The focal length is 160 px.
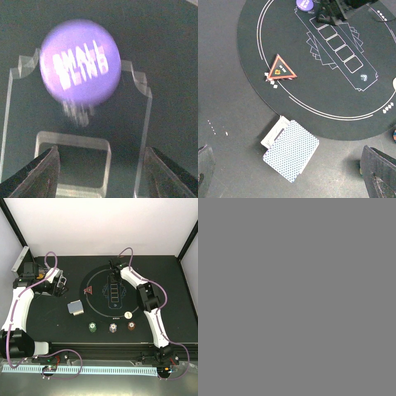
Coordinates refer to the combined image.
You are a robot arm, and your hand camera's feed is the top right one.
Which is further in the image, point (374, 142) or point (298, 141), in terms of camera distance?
point (374, 142)

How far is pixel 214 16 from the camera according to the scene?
13.75 inches

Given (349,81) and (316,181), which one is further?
(349,81)

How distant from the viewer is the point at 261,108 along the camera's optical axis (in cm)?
32.1

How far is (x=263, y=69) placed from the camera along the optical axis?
1.129ft

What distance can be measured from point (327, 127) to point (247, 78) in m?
0.20

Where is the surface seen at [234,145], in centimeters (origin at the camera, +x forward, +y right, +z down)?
(28.7, -11.3, 8.5)

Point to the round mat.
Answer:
[277,37]

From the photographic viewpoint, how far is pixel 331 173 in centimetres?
32.2

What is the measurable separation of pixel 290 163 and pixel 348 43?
0.33 metres

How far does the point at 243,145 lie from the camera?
29.1cm

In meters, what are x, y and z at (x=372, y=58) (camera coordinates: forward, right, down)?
(0.439, 0.200, -0.106)

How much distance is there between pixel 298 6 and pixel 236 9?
15.6 cm

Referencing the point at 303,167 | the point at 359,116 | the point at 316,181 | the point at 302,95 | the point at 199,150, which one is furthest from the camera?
the point at 359,116

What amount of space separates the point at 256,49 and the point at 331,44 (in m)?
0.19

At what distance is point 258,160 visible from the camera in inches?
11.47

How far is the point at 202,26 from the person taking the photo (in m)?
0.34

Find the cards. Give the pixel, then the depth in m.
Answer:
[291, 156], 0.275 m

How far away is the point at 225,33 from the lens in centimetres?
34.5
